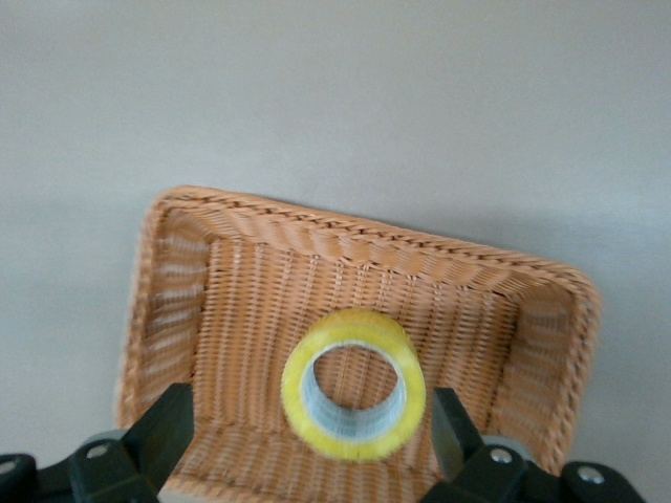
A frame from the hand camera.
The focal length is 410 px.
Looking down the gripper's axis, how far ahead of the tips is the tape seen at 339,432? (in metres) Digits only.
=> 0.156
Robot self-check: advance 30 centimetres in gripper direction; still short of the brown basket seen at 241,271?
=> no
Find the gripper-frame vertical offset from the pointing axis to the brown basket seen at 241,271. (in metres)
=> 0.030 up
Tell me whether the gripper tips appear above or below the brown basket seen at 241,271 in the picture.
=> below
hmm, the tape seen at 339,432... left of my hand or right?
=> right
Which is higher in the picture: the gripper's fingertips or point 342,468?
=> the gripper's fingertips
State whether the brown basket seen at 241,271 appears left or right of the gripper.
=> left
